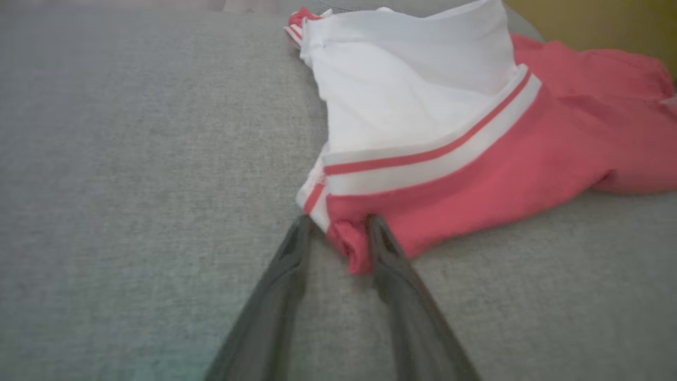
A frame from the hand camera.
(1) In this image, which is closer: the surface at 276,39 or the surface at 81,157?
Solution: The surface at 81,157
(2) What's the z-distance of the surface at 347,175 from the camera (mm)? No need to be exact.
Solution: 99mm
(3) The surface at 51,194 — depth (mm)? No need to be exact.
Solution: 90mm
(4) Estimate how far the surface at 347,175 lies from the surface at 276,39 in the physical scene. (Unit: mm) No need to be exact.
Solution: 154mm
